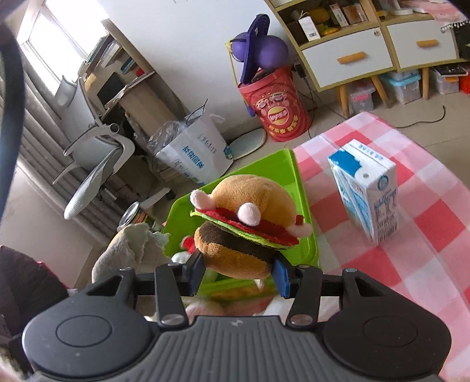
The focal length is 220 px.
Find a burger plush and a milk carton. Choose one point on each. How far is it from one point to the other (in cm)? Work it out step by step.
Burger plush: pixel (250, 215), depth ≈ 10.5 cm
Milk carton: pixel (364, 175), depth ≈ 16.6 cm
Offset in the image plane ≈ 10.9 cm
Depth offset = 16.6 − 10.5 = 6.1 cm
Total distance = √(offset in the image plane² + depth offset²) = √(10.9² + 6.1²) = 12.5 cm
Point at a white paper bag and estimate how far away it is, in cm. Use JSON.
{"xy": [199, 153], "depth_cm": 110.3}
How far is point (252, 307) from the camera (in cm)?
25.7
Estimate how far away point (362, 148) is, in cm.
18.6
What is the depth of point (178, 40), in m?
0.941
